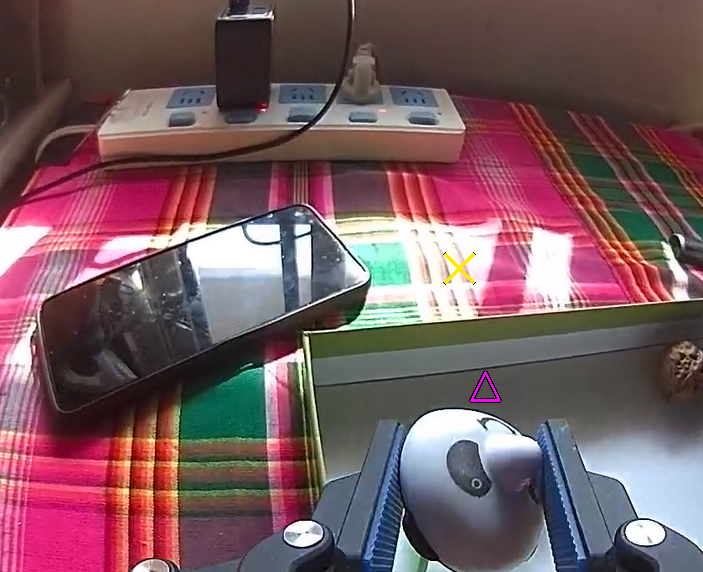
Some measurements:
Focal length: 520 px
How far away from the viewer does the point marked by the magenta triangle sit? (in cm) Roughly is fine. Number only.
21
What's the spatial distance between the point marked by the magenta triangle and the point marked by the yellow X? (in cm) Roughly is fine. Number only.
7
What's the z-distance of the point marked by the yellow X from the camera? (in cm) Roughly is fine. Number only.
27
